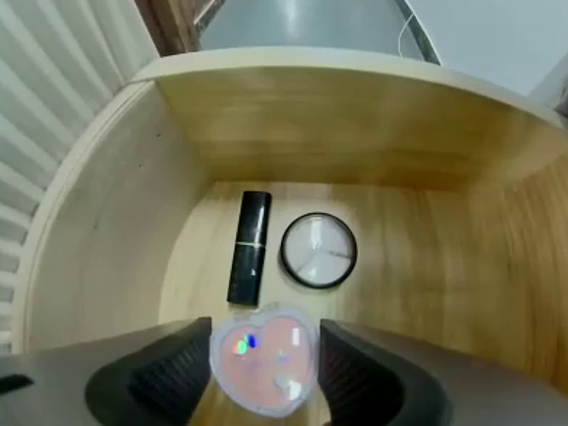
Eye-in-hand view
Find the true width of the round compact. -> Maybe 51 mm.
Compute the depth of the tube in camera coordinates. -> Its depth is about 146 mm.
